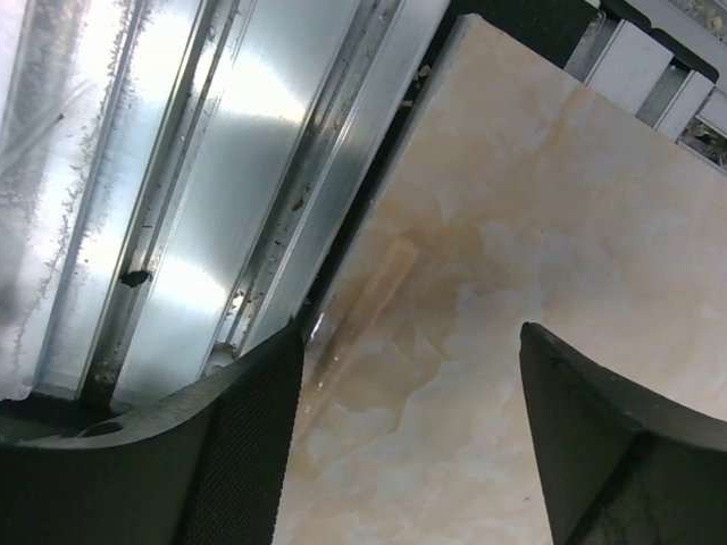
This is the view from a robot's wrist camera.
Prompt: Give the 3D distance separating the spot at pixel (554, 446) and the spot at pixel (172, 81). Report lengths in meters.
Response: 0.122 m

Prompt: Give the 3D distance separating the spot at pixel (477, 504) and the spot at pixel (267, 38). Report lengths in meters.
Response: 0.180 m

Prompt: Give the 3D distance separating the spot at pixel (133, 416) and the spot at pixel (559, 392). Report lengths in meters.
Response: 0.083 m

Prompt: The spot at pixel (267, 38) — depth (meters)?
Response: 0.115 m

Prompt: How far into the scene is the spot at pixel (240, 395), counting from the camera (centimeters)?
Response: 9.5 cm

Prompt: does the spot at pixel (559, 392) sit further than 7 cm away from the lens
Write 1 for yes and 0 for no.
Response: 1

